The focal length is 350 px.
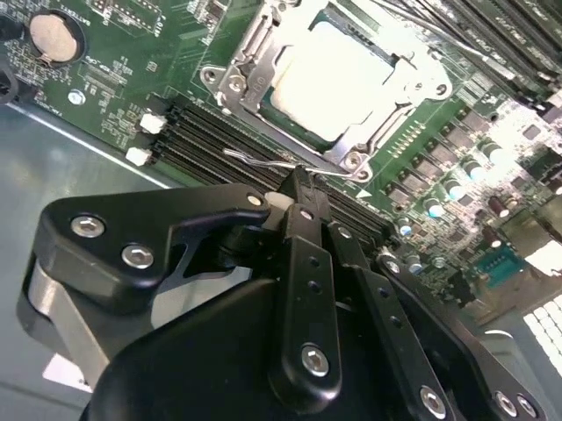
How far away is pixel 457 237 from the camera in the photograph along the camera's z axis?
8.33 inches

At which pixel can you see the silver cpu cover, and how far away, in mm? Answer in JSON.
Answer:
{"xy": [248, 54], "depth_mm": 154}

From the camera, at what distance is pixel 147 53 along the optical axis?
161mm

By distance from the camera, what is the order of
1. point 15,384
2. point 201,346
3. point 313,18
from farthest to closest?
point 313,18 → point 15,384 → point 201,346

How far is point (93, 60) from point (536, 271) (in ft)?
0.860

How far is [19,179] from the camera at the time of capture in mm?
159

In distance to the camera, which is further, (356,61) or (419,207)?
(419,207)

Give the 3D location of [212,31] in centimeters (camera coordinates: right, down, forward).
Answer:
(-3.0, -7.9, 15.4)

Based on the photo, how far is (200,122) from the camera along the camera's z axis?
175 millimetres

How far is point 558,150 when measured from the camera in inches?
6.97

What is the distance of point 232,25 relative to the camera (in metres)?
0.152

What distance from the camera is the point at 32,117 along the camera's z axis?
0.173 m

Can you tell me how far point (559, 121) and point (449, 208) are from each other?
0.066 m

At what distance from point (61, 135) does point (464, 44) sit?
19.7cm

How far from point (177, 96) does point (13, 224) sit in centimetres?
13.8

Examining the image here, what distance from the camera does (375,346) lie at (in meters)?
0.077

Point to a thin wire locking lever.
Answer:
(277, 163)

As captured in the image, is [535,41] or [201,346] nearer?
[201,346]

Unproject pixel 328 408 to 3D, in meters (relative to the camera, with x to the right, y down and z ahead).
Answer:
(0.009, 0.036, 0.062)
